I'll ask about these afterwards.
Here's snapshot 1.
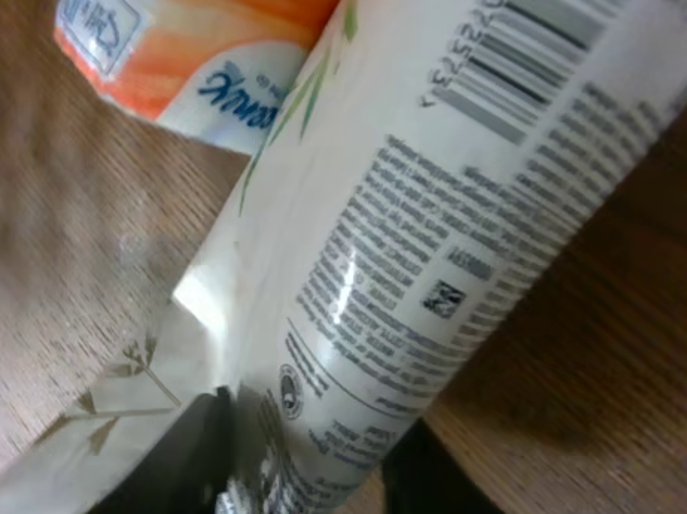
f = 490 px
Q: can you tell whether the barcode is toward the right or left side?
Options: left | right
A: right
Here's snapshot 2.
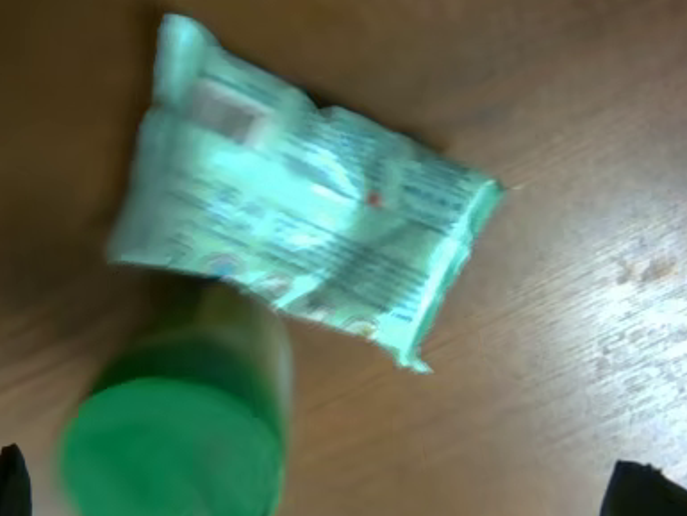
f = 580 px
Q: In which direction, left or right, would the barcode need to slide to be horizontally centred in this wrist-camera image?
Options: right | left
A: right
